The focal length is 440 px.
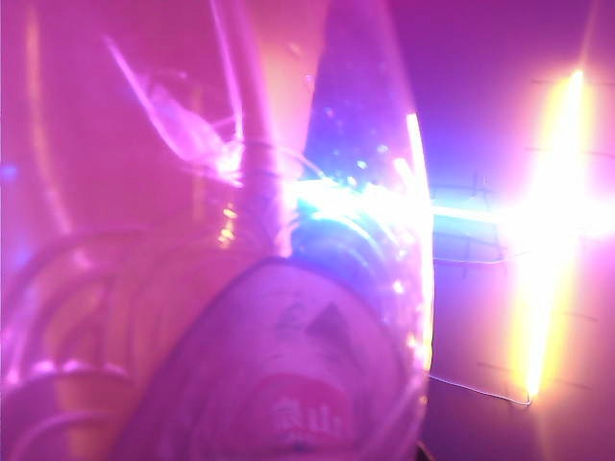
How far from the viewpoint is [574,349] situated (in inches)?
59.55

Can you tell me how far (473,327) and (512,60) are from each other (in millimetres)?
1006

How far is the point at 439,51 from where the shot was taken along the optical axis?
169.2cm

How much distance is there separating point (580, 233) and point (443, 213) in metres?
0.467

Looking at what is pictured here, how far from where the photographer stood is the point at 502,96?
1645 millimetres

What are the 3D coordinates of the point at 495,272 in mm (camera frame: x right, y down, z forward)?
(667, 158, 1604)

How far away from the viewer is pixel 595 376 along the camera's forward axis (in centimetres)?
148.5

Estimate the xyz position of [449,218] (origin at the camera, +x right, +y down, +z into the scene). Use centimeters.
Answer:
(51.5, -4.0, 165.4)

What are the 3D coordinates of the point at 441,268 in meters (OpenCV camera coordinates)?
(0.483, 0.148, 1.645)

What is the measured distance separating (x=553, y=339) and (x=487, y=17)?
1.203 metres

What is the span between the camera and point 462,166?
165.7cm

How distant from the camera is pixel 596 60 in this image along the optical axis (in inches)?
61.65

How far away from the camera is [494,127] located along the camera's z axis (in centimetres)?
164.5

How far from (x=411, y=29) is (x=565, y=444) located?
1.599 meters

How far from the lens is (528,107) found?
162.4 centimetres

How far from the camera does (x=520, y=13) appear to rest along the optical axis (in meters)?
1.630

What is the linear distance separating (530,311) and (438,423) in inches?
20.48

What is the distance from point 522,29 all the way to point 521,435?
146.3 cm
